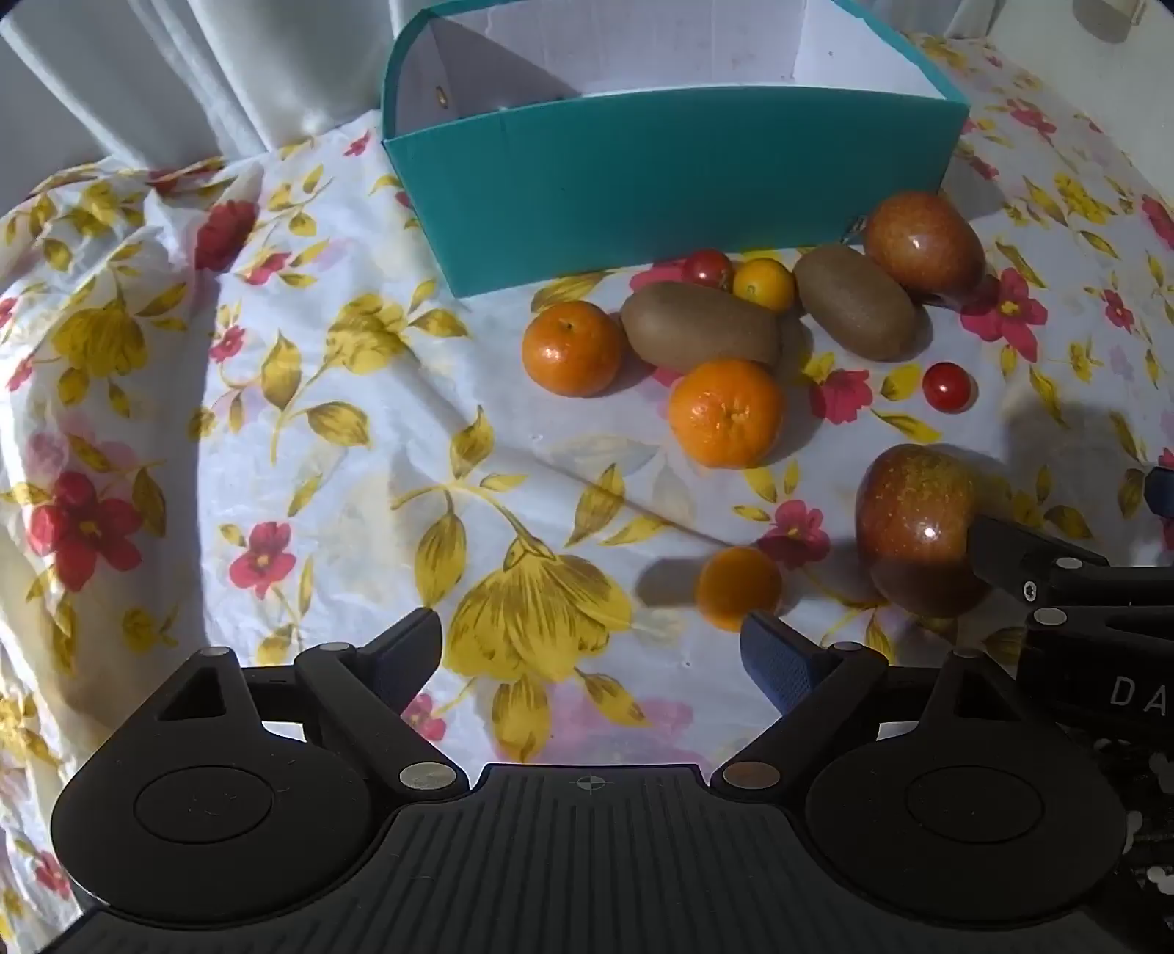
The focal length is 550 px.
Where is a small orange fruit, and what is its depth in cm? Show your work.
Pixel: (739, 581)
Opposite edges: (698, 607), (776, 566)
Apparent size = √((776 - 698)² + (607 - 566)²) = 88 px
True size ≈ 3.3 cm
Distance from the camera = focal length × true size / apparent size = 550 × 3.3 / 88 = 20.6 cm
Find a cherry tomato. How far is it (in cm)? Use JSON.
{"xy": [947, 385], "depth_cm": 21.9}
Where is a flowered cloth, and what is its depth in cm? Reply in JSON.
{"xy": [263, 442], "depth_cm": 26.7}
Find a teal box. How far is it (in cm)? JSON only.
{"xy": [556, 137], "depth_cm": 19.5}
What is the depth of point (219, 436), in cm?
27.3
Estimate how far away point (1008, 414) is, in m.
0.23
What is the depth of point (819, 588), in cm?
21.0
